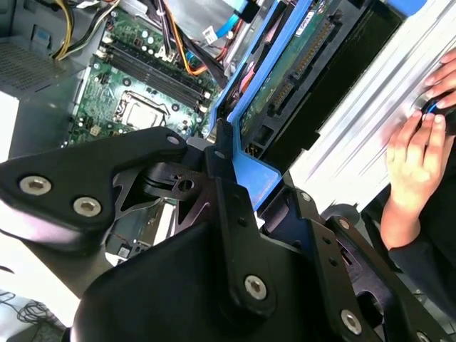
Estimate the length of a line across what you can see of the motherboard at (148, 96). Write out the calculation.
Physical size ~ 17.6 cm
Endpoints: (85, 76), (206, 114)
Size in pixels = sqrt((206 - 85)**2 + (114 - 76)**2) = 127 px
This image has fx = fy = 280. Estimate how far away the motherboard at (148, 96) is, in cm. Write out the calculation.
Distance = focal length * physical size / size in pixels = 280 * 17.6 / 127 = 38.8 cm
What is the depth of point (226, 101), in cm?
21.8
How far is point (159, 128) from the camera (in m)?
0.112
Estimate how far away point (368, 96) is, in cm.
42.7
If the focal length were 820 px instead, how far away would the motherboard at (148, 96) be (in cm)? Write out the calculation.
Distance = focal length * physical size / size in pixels = 820 * 17.6 / 127 = 113.6 cm
